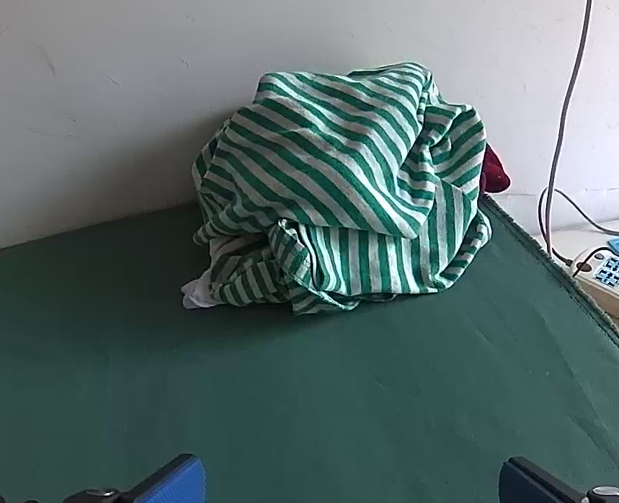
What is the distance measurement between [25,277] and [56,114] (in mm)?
203

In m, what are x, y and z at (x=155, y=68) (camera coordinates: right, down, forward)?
(-0.185, -0.222, 0.599)

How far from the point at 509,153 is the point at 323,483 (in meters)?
0.58

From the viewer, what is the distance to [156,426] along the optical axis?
0.39 m

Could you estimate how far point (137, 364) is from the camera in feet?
1.47

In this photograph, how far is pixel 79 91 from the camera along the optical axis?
0.59 m

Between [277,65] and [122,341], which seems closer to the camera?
[122,341]

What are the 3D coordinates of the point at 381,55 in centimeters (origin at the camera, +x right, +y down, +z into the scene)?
(8.5, -24.9, 63.9)

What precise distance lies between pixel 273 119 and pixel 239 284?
0.16 m

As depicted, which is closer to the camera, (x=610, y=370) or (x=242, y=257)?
(x=610, y=370)

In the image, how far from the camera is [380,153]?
479mm

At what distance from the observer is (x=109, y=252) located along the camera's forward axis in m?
0.61

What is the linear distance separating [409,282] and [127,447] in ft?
0.94

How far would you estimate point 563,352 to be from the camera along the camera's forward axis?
40.7 centimetres

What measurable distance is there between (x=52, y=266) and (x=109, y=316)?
6.09 inches

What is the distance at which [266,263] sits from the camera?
47.7 cm

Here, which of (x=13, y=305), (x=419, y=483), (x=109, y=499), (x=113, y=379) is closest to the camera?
(x=109, y=499)

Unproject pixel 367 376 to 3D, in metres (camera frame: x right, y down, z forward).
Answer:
(0.045, 0.098, 0.411)

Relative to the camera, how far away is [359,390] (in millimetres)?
400

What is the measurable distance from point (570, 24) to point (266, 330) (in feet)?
1.94

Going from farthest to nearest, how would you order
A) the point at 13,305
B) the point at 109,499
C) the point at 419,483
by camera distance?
1. the point at 13,305
2. the point at 419,483
3. the point at 109,499

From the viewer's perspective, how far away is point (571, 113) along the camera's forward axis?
0.72 meters
